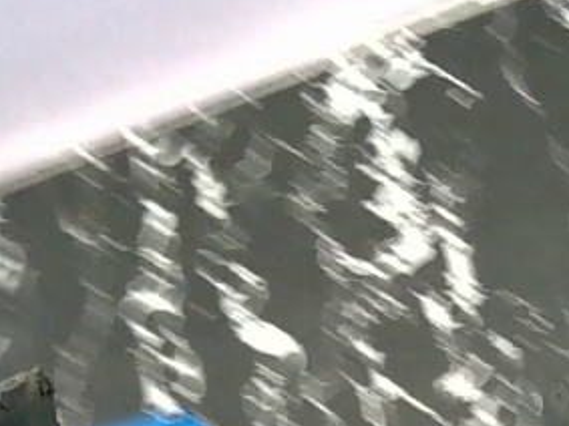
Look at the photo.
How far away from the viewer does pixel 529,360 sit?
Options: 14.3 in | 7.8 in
14.3 in
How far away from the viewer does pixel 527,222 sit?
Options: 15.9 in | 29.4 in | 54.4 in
15.9 in
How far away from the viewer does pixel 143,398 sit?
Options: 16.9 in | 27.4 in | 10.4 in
16.9 in
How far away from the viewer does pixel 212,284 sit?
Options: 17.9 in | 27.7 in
17.9 in
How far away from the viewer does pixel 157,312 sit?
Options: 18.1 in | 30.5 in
18.1 in
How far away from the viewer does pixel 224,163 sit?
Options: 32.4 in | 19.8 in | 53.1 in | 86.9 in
19.8 in
